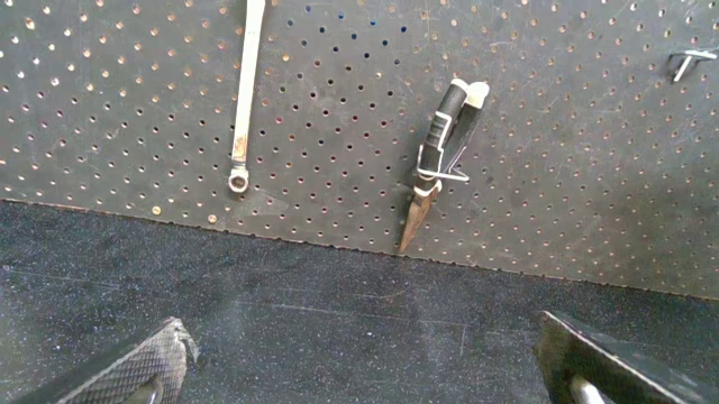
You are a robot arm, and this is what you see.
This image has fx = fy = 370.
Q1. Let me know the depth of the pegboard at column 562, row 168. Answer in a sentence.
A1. The camera is 35cm from the pegboard at column 562, row 168.

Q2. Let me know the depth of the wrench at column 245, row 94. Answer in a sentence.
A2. The camera is 31cm from the wrench at column 245, row 94.

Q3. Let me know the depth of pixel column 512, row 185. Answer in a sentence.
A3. The camera is 35cm from pixel column 512, row 185.

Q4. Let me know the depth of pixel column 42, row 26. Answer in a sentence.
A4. The camera is 29cm from pixel column 42, row 26.

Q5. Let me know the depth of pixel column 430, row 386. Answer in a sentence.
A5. The camera is 26cm from pixel column 430, row 386.

